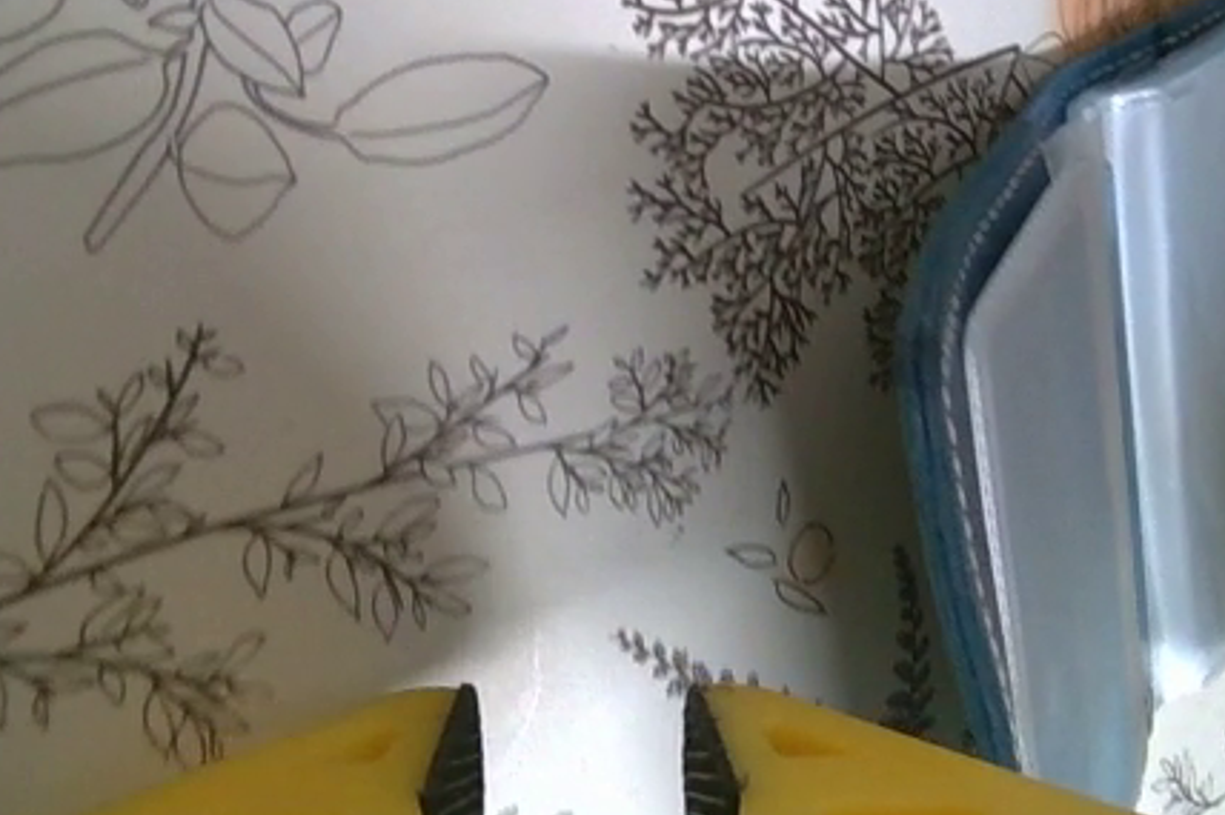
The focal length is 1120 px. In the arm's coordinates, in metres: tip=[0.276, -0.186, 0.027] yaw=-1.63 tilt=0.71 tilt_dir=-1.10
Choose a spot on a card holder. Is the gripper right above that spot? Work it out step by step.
Card holder: at (1166, 275)
Spot straight below the gripper: (497, 681)
Error right in the image ≈ 0.093 m
Error up in the image ≈ 0.033 m
Image right, in the arm's axes = (cos(yaw), sin(yaw)) = (cos(-1.63), sin(-1.63)) = (-0.059, -0.998)
Image up, in the arm's axes = (-sin(yaw), cos(yaw)) = (0.998, -0.059)
Move = error right · image right + error up · image up = 0.093 · (-0.059, -0.998) + 0.033 · (0.998, -0.059) = (0.027, -0.095) m
Target = tip + move = (0.276, -0.186) + (0.027, -0.095) = (0.303, -0.281) m
Length of the move = √(0.027² + (-0.095)²) = 0.099 m
Lined up (within 0.02 m)? 0.099 ≥ 0.02, so no
